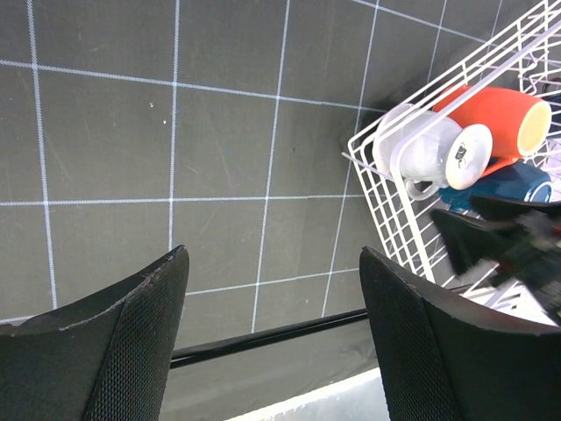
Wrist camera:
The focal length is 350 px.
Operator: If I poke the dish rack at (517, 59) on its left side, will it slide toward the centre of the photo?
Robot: no
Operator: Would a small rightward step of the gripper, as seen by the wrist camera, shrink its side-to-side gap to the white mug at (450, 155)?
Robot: yes
